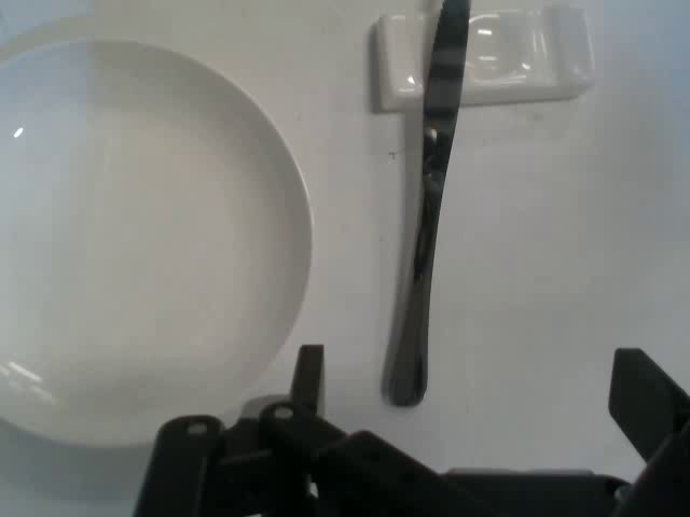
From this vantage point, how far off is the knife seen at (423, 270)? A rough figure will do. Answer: 12 inches.
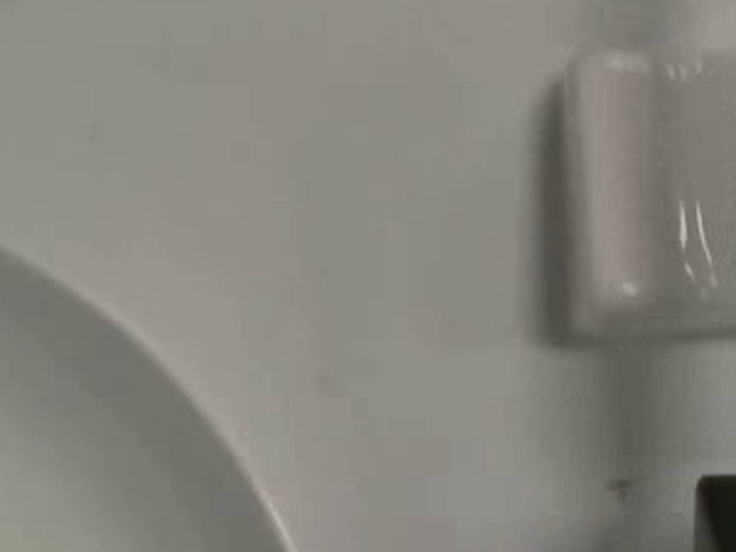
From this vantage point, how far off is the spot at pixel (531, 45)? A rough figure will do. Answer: 9 inches.
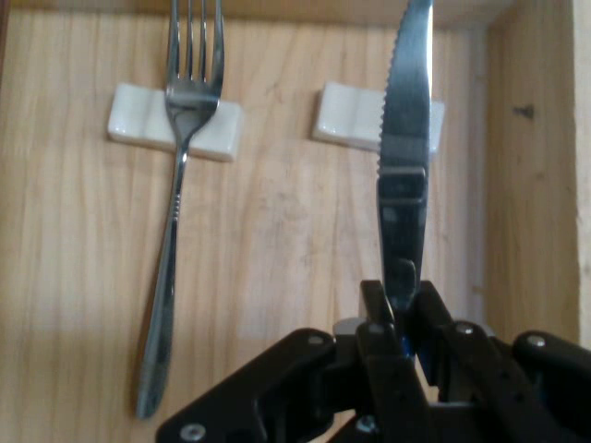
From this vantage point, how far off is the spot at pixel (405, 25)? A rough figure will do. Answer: 6 inches.
